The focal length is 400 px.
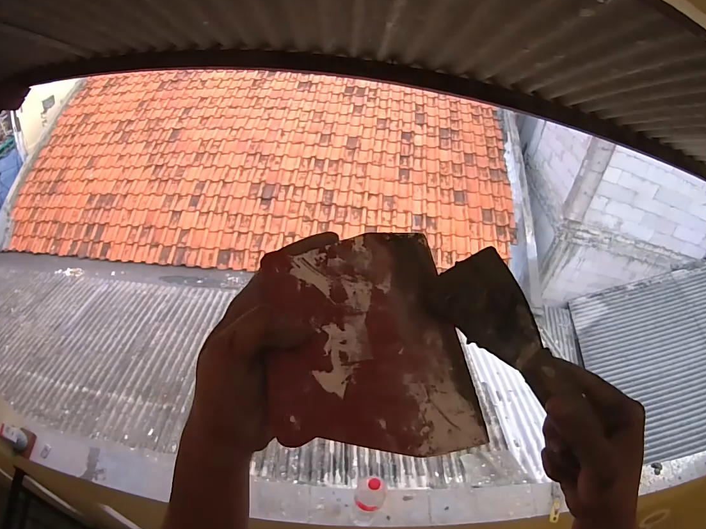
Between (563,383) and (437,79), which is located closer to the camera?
(563,383)

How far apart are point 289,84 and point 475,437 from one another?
19.006ft

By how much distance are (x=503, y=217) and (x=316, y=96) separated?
2.999 metres

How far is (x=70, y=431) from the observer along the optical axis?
2.092m

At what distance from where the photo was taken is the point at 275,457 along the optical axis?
7.167ft

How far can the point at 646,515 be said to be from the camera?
1273 mm

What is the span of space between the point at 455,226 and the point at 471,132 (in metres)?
1.528

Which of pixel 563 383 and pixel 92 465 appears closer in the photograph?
pixel 563 383

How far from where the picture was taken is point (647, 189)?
3.568m

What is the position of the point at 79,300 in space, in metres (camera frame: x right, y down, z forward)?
(-2.749, 0.292, 3.257)

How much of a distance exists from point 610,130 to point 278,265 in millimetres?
1318

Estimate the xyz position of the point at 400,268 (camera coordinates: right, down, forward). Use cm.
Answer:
(3.5, 0.3, 29.6)

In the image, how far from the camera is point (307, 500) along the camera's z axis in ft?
3.556

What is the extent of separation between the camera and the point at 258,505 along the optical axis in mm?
1073

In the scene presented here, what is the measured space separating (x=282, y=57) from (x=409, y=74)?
0.389 m

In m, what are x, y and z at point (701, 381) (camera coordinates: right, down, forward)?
(3.787, 1.222, 2.928)

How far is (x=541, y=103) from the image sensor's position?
1.084 metres

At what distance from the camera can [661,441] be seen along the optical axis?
2928 mm

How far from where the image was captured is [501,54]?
812 millimetres

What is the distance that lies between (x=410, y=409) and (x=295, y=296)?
0.350 feet
